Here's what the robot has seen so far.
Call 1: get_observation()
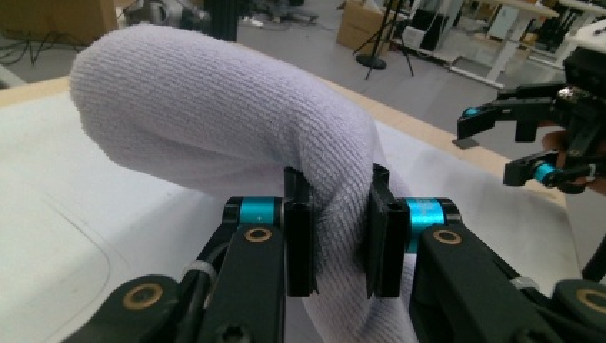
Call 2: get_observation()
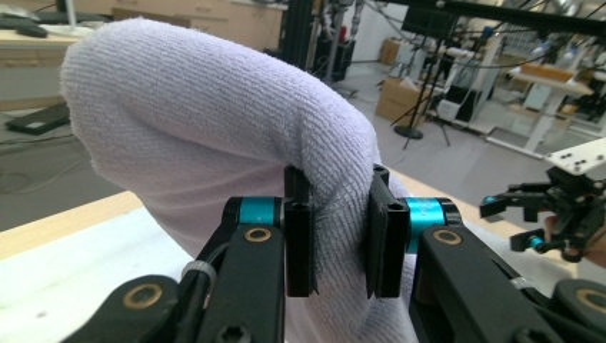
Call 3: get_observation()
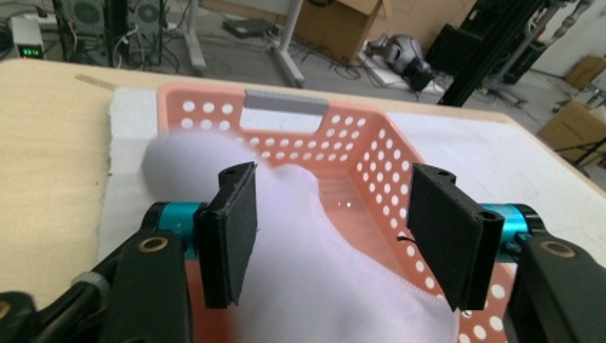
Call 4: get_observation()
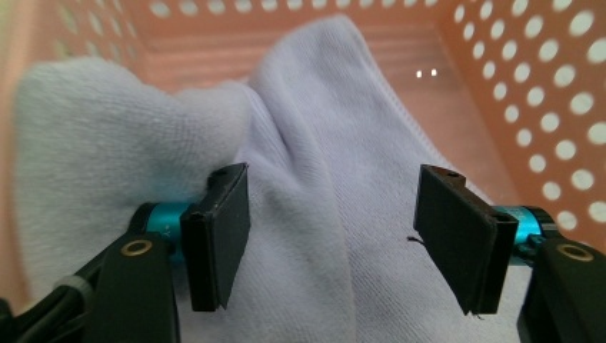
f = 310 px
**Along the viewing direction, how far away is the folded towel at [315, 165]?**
154 mm

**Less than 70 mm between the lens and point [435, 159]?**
no

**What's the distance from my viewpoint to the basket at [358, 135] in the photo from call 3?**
324 mm

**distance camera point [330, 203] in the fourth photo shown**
142 mm

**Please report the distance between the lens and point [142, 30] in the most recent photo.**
174 mm

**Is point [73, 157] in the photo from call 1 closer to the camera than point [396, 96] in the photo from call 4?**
no

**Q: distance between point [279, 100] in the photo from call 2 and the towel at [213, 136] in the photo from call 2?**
21 mm

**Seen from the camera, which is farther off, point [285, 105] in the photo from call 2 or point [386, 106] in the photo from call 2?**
point [386, 106] in the photo from call 2

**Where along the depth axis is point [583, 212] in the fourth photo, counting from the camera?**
139 mm

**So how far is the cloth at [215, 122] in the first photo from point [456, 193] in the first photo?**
303 mm

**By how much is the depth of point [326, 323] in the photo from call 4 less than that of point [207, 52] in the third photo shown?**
1711 mm

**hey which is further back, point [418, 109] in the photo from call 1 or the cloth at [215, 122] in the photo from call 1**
point [418, 109] in the photo from call 1

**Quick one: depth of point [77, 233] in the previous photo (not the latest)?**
224 mm

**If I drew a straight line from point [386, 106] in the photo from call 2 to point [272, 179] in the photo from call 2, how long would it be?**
3150 mm

